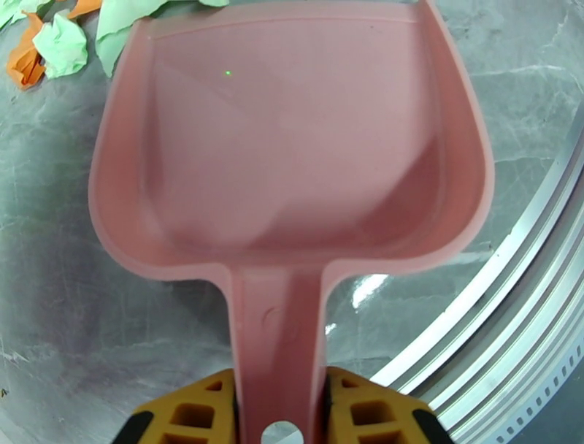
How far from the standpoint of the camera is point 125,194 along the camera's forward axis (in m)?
0.102

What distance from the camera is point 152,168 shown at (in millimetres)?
116

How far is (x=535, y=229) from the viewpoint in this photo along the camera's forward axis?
13.0cm

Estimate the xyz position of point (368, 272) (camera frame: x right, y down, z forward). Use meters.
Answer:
(0.020, 0.011, 0.073)

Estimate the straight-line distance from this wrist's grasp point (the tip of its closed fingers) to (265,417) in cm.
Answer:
2.2

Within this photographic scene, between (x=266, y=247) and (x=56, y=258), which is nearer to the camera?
(x=266, y=247)

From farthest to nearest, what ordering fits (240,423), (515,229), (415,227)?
(515,229) → (415,227) → (240,423)

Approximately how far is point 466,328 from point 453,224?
0.094m

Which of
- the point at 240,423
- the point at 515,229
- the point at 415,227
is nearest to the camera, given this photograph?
the point at 240,423

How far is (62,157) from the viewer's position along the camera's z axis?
132 millimetres

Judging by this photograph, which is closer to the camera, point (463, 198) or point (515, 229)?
point (463, 198)

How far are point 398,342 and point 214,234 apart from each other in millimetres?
103

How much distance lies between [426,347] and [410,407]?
0.292 feet

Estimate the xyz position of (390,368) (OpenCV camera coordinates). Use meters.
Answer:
(0.055, 0.073, 0.142)

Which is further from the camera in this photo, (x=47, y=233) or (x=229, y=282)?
(x=47, y=233)

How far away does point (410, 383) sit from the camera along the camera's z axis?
145 mm

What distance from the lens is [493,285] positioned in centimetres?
13.5

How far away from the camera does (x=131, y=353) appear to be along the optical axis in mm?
146

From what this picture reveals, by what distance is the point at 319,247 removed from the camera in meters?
0.110

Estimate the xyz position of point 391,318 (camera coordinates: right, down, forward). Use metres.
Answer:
(0.051, 0.043, 0.137)

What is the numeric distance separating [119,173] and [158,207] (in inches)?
0.87

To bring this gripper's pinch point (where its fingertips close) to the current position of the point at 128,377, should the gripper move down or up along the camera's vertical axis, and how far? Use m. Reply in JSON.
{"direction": "down", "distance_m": 0.041}

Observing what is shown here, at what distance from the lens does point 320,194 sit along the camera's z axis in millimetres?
112

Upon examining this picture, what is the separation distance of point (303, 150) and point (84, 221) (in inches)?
4.66

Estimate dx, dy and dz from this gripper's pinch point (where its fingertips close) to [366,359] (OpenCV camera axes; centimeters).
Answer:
(3.8, 1.8, 5.1)

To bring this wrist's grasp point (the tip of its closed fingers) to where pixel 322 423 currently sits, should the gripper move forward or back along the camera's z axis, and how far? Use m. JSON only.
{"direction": "back", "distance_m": 0.020}

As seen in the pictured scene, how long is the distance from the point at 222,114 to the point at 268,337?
0.287 feet
